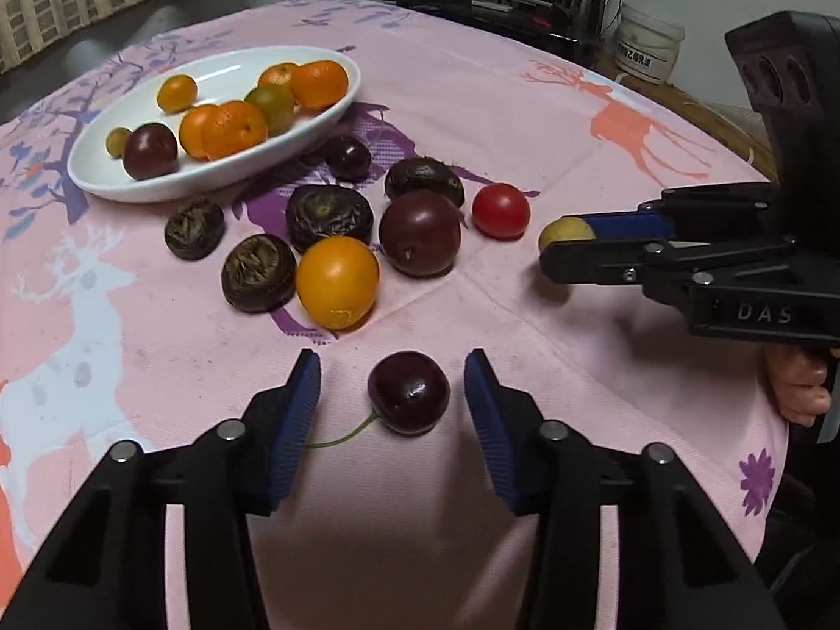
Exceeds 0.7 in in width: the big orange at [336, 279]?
Yes
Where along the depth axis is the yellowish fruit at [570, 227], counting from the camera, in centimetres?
I'd say 15.0 cm.
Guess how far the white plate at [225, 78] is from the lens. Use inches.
Approximately 13.0 in.
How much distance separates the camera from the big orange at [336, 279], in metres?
Close to 0.146 m.
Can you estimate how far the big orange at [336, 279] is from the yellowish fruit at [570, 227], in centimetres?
10.2 cm
